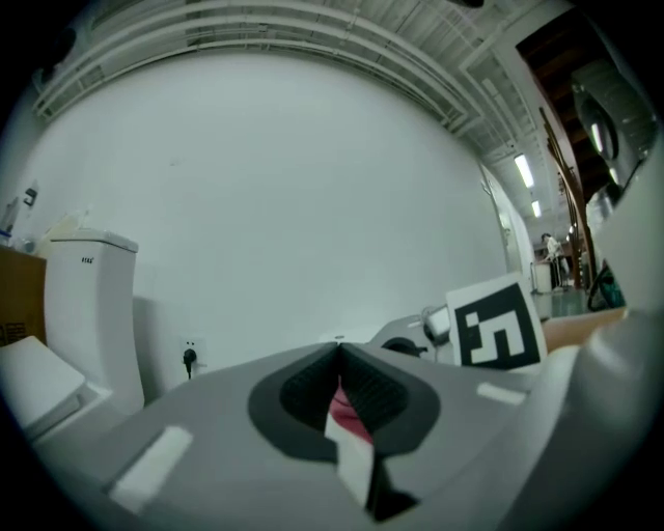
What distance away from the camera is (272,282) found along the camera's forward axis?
44.3 cm

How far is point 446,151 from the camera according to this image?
1109 mm

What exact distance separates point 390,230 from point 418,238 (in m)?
0.172

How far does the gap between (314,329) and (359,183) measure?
1.951 ft

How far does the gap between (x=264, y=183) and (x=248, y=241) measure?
0.219 m

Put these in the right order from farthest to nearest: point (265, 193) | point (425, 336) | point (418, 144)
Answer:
point (418, 144) → point (265, 193) → point (425, 336)

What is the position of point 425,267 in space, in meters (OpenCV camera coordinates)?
(0.417, 0.014, 0.669)

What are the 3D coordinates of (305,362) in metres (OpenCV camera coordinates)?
(-0.017, 0.054, 0.076)

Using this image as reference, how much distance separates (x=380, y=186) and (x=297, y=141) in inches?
16.46

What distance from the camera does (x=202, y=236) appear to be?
15.27 inches

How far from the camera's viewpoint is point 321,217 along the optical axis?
531mm

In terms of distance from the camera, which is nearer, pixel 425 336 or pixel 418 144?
pixel 425 336

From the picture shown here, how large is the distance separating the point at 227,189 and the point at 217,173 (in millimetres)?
86

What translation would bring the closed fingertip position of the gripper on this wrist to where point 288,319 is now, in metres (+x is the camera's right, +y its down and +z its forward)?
(-0.148, 0.113, 0.330)

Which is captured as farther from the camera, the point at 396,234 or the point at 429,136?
the point at 429,136

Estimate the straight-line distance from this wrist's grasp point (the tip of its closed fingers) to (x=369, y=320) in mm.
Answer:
451

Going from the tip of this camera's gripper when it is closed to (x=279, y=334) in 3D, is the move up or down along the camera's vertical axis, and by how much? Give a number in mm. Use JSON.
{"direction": "down", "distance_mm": 155}

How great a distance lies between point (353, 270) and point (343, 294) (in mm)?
89

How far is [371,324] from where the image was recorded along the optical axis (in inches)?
20.56

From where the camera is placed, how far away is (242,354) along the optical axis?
374 mm

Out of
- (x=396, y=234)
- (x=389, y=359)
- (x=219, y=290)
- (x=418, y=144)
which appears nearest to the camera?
(x=389, y=359)

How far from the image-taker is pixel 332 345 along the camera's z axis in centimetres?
10.2

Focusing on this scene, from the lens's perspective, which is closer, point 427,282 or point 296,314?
point 296,314

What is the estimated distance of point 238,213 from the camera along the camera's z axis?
43.8 centimetres

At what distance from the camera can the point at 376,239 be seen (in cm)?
59.2

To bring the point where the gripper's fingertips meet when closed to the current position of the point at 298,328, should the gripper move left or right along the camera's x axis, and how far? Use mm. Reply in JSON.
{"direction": "left", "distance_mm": 121}

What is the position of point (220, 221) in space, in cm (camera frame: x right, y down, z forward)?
(-35.9, -13.3, 41.4)
